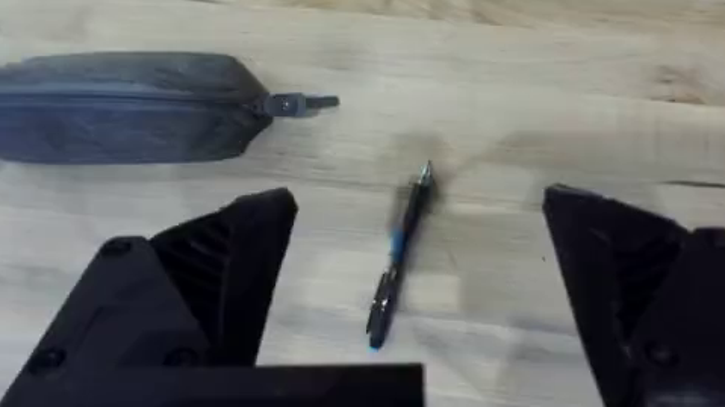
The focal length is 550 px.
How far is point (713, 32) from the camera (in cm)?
40.3
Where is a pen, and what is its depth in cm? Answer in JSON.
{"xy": [389, 283], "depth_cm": 41.3}
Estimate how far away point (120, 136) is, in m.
0.39
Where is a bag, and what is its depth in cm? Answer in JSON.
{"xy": [114, 108], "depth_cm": 35.8}
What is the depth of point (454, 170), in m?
0.42
